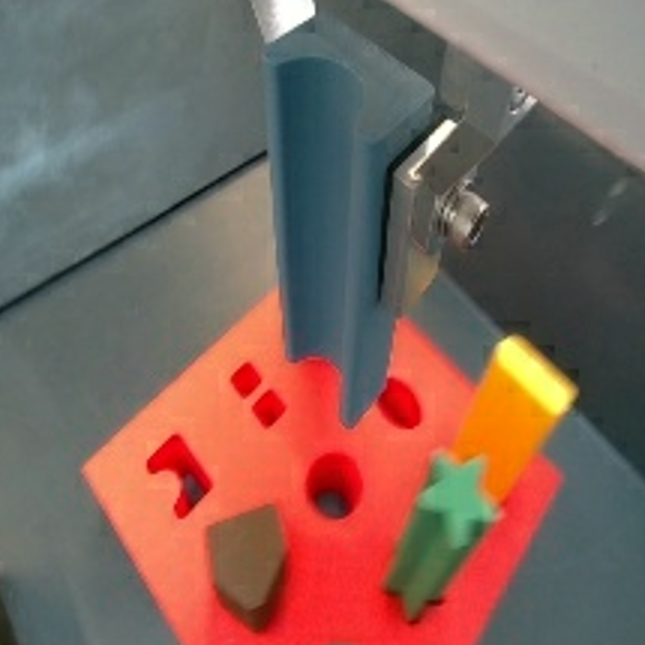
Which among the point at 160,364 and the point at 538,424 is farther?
the point at 160,364

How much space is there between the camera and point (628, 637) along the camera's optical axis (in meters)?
0.322

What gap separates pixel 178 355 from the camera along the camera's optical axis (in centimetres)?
40.8

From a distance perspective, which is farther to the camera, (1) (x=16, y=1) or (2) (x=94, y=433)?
(1) (x=16, y=1)

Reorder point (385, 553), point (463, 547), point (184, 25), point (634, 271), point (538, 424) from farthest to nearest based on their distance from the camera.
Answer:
point (184, 25), point (634, 271), point (385, 553), point (538, 424), point (463, 547)

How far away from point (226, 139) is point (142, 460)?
0.976ft

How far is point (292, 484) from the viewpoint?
1.011 feet

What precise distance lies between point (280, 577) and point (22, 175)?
0.362 meters

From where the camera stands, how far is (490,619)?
323 millimetres

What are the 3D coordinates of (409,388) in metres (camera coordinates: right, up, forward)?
(0.065, -0.037, 0.348)

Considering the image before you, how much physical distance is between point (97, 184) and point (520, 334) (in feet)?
1.353

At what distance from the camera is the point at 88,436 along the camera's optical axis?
370 millimetres

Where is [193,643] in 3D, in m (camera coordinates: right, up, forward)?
(-0.072, -0.135, 0.263)

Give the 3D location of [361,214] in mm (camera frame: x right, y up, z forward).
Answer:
(9, 20, 113)

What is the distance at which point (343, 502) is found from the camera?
34.3 centimetres

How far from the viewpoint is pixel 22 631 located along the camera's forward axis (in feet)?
1.003

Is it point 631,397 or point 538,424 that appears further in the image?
point 631,397

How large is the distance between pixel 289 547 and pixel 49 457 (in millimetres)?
203

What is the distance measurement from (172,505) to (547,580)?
26.8 centimetres

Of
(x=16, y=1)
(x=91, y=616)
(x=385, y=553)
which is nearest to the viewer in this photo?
(x=385, y=553)

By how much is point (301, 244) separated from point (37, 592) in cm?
29.3

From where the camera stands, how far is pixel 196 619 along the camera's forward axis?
0.269 meters

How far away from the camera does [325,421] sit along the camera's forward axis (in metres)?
0.331
